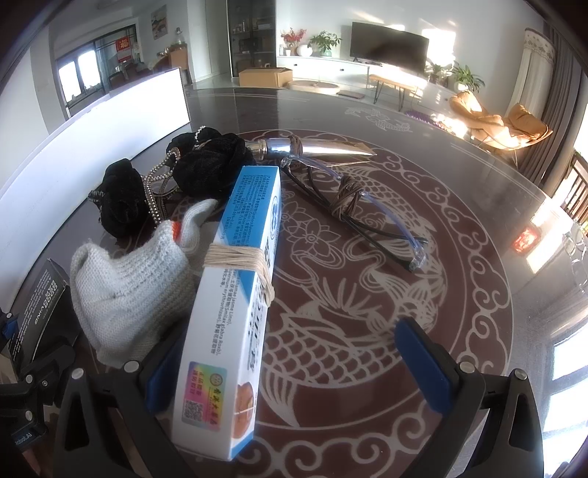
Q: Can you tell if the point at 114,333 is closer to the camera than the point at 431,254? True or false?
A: true
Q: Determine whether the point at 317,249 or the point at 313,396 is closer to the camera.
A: point at 313,396
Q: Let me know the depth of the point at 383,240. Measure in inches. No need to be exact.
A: 6
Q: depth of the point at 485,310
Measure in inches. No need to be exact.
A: 5
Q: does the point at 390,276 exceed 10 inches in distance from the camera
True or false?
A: false
